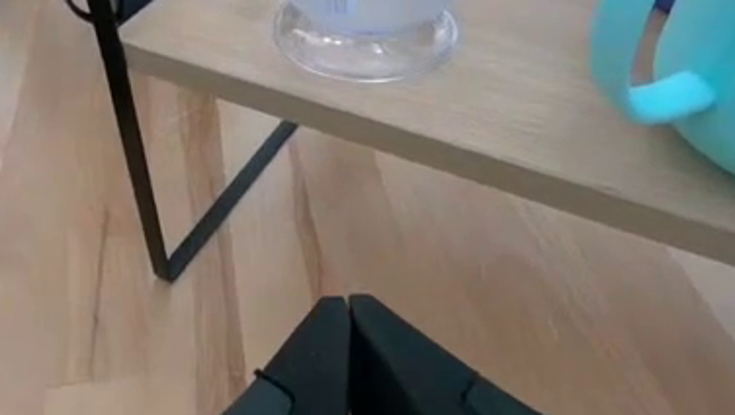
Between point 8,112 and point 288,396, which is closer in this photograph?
point 288,396

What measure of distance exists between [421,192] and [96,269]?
19.2cm

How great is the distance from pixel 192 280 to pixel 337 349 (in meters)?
0.264

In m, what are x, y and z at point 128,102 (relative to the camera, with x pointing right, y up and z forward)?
(-0.095, 0.042, 0.240)

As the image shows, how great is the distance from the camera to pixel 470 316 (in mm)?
328

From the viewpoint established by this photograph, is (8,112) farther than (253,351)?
Yes

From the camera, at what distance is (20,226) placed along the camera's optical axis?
344mm

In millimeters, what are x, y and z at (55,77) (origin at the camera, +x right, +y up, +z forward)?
(-231, 97, 442)

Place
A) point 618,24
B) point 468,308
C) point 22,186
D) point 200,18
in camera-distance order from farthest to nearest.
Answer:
point 22,186 → point 468,308 → point 200,18 → point 618,24

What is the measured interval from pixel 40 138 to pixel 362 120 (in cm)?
29.2

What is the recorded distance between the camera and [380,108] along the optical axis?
0.202 m

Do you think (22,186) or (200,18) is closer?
(200,18)

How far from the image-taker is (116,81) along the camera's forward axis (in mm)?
232

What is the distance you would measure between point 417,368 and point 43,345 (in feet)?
0.913

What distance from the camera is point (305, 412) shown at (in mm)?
64

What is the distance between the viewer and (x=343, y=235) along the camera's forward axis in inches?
14.10

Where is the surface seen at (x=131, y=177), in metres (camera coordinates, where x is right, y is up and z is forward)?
(-0.105, 0.014, 0.271)

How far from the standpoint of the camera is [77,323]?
11.94 inches

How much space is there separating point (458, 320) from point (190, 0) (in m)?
0.197

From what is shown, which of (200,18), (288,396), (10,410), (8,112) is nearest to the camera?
(288,396)

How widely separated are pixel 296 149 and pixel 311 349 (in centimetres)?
33.1

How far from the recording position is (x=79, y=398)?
277mm

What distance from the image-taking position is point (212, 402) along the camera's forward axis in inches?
11.14
